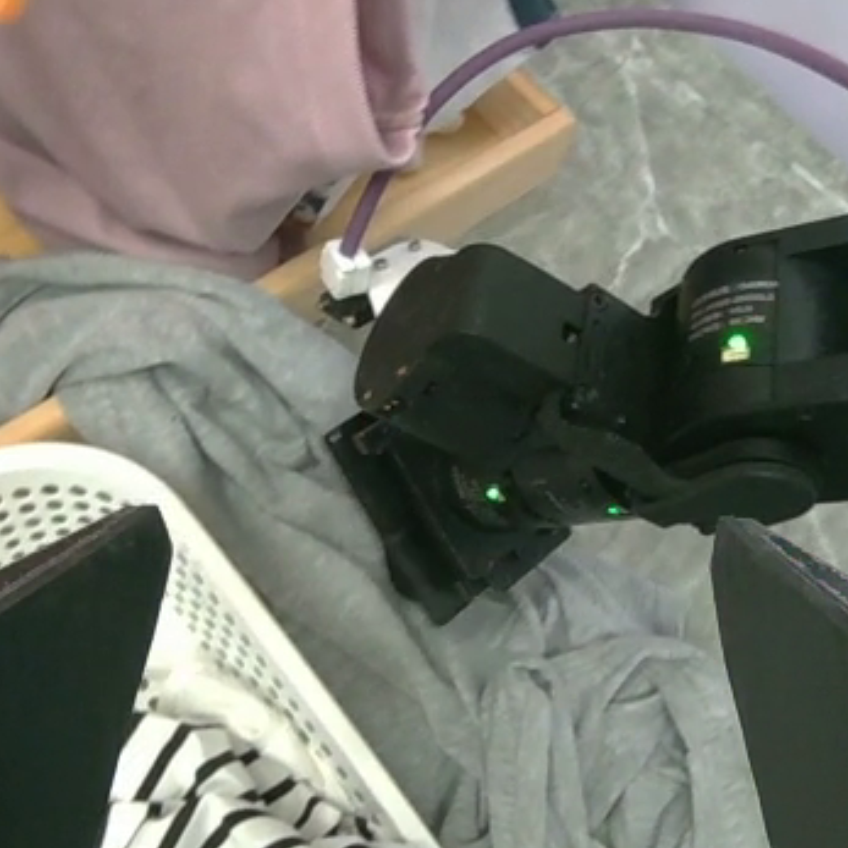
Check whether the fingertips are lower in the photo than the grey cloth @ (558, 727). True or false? False.
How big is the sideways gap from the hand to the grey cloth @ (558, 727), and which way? Right: 0.044 metres.
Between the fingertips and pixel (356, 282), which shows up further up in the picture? Pixel (356, 282).
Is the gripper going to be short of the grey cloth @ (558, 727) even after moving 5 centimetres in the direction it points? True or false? True.
